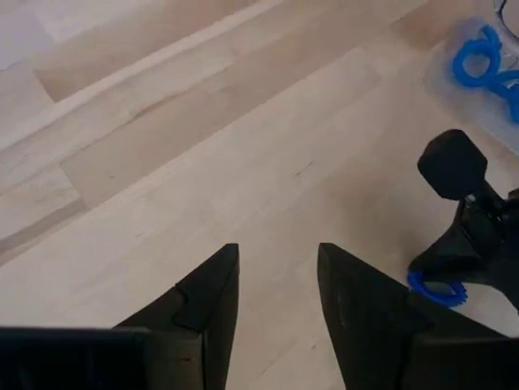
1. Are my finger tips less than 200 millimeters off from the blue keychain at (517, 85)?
No.
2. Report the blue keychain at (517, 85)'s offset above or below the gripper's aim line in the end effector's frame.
Up 42 millimeters.
